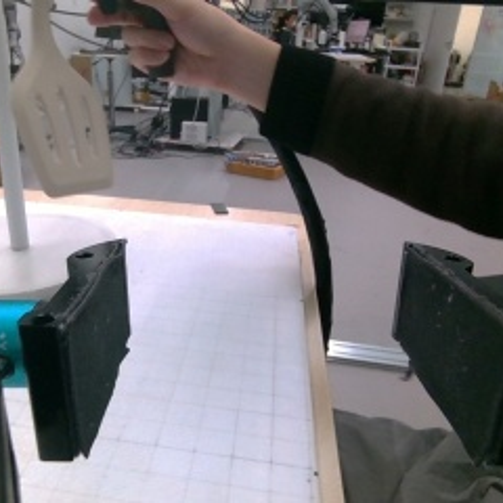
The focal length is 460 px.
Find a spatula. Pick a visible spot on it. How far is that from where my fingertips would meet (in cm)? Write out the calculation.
Where the fingertips would meet: at (257, 281), depth ≈ 11.4 cm
Spatula: at (55, 99), depth ≈ 32.5 cm
Ahead = object depth - fingertip depth = 32.5 - 11.4 = 21.1 cm
Right of the fingertips ≈ -12.6 cm
Down from the fingertips ≈ -11.6 cm
Straight-line distance = √(ahead² + right² + down²) = √(21.1² + (-12.6)² + (-11.6)²) = 27.2 cm
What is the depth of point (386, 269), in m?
2.14
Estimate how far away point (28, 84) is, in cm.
30.9
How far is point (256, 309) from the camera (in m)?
0.43
